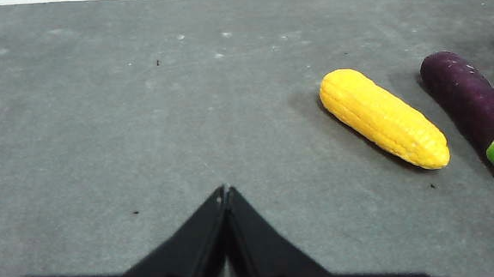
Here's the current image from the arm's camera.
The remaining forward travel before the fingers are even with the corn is 180 millimeters.
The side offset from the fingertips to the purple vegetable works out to 212 millimeters right.
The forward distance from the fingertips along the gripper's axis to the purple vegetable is 224 millimeters.
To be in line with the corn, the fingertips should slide 127 millimeters right.
